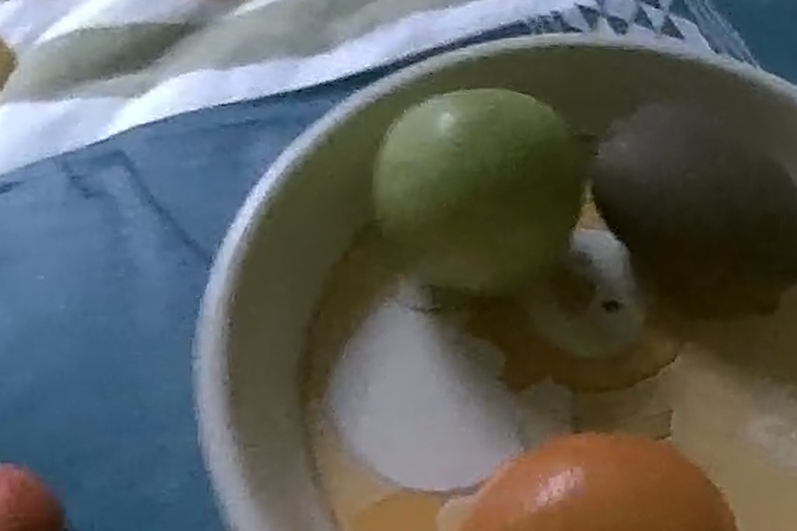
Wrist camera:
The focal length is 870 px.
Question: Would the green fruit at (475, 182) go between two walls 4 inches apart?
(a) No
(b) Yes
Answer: (b)

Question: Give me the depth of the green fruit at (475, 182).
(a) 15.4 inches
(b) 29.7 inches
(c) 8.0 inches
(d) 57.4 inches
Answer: (c)

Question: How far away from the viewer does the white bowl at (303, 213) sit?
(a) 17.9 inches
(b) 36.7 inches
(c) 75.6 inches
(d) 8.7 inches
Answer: (d)

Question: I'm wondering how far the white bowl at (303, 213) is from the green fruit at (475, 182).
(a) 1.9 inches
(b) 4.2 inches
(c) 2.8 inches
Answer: (a)

